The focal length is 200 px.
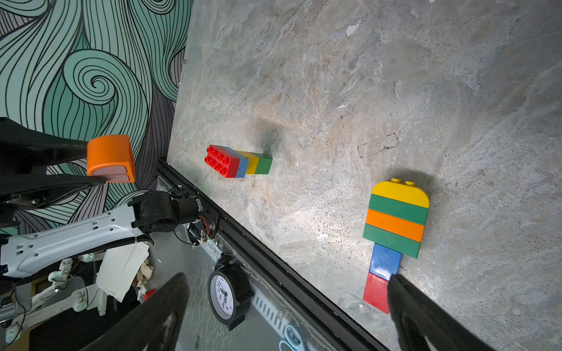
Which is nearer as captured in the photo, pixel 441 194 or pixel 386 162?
pixel 441 194

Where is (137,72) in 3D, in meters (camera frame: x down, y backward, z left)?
(-0.297, -0.620, 0.442)

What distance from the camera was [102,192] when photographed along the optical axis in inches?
26.24

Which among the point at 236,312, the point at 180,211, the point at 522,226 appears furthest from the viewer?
the point at 180,211

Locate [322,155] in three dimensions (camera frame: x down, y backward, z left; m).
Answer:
(-0.032, -0.341, -0.072)

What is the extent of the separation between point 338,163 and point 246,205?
0.762 ft

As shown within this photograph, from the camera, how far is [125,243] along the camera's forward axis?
447 mm

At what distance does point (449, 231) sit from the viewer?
0.784 feet

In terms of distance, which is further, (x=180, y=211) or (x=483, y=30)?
(x=180, y=211)

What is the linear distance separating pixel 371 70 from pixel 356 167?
136 millimetres

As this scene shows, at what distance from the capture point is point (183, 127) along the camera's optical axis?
2.085ft

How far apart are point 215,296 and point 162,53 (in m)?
0.691

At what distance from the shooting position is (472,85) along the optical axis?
22.6 cm

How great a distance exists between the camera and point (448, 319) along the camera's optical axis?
6.9 cm

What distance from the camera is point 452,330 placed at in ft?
0.213

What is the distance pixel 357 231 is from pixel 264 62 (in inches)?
14.22

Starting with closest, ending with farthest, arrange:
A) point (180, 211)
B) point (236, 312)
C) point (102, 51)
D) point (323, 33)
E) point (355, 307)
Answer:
point (355, 307), point (323, 33), point (236, 312), point (180, 211), point (102, 51)

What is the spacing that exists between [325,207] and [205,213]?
0.344 metres

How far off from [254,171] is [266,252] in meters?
0.161

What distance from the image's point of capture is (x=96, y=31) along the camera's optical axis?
0.530 m

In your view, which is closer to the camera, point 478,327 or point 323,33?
point 478,327

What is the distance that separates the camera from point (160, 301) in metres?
0.079

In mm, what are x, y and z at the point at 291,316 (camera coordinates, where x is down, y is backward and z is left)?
(241, -370, -20)
